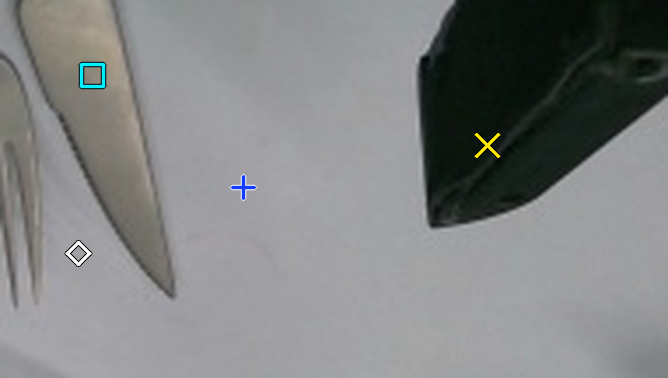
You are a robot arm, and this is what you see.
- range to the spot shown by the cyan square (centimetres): 16.7
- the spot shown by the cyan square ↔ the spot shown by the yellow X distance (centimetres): 11.6
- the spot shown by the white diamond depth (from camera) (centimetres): 20.1
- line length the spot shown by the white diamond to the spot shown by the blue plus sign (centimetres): 4.9
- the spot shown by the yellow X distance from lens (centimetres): 7.6
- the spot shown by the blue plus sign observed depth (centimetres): 20.2
